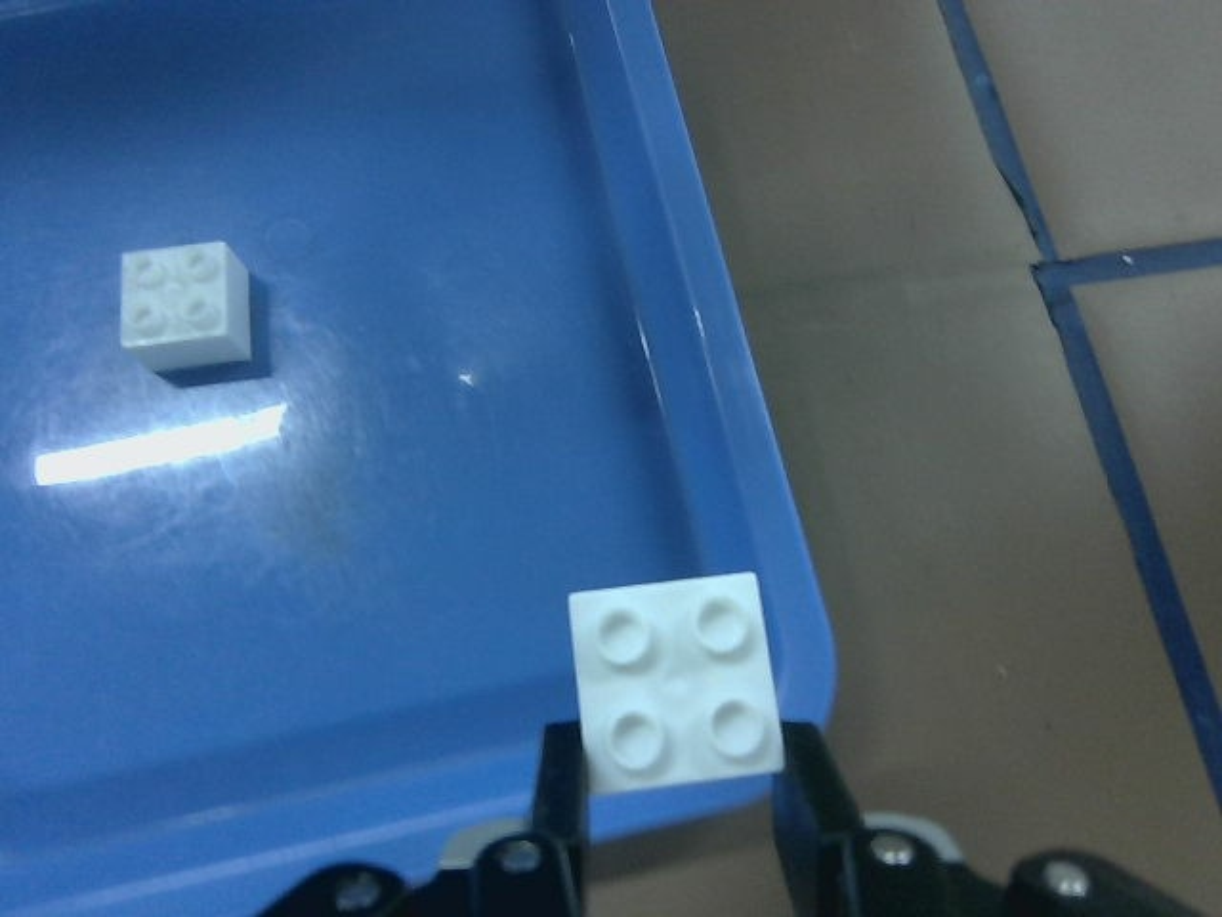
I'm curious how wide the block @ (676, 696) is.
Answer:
3.1 cm
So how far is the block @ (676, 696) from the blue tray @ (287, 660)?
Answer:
15.6 cm
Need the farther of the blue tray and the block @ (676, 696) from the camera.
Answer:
the blue tray
